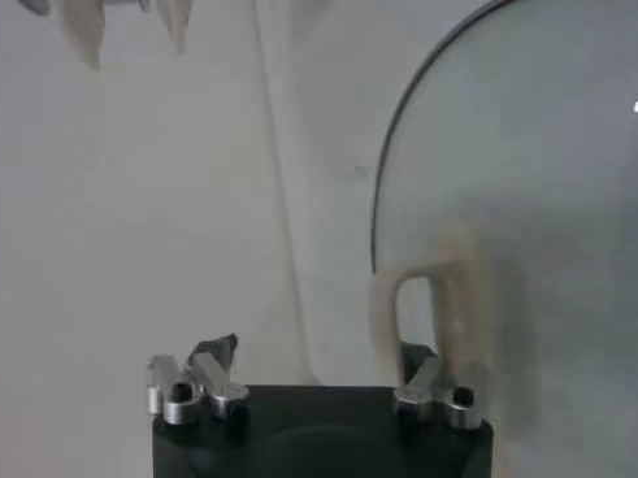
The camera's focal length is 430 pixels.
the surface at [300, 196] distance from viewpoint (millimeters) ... 523
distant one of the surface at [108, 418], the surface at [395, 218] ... surface at [108, 418]
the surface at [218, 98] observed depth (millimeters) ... 578
